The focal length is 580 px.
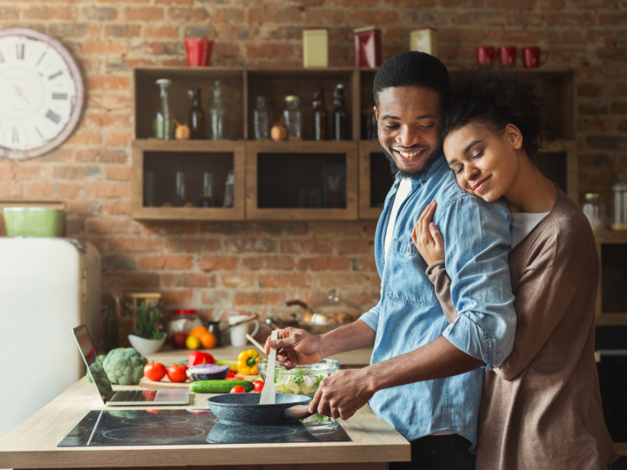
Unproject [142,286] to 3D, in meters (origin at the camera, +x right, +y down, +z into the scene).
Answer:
(-0.94, 0.28, 3.18)

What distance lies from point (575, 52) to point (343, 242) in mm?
1703

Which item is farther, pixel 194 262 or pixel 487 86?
pixel 194 262

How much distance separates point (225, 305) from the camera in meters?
3.20

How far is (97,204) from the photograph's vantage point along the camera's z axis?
3.16 meters

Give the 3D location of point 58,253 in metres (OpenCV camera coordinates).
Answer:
(-1.13, 0.08, 2.57)

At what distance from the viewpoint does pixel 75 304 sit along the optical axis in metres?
2.56

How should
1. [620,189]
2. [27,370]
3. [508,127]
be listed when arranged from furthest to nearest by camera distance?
[620,189]
[27,370]
[508,127]

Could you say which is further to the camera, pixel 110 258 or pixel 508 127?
pixel 110 258

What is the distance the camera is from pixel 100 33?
3.17 meters

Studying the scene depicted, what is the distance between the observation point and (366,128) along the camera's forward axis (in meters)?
2.98

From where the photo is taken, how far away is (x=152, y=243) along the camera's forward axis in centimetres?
319

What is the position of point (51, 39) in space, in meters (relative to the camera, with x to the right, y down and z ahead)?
(-1.42, -1.06, 3.12)

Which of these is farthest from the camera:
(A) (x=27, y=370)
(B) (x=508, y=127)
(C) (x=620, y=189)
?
(C) (x=620, y=189)

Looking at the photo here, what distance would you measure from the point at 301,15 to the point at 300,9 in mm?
34

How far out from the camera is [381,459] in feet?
4.05

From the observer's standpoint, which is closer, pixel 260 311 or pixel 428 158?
pixel 428 158

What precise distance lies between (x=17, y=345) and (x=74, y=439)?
4.72 ft

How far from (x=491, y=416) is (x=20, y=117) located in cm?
288

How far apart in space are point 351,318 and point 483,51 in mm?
1546

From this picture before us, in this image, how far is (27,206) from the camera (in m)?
3.11

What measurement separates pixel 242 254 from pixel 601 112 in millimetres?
2178

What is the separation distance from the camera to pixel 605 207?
3301mm
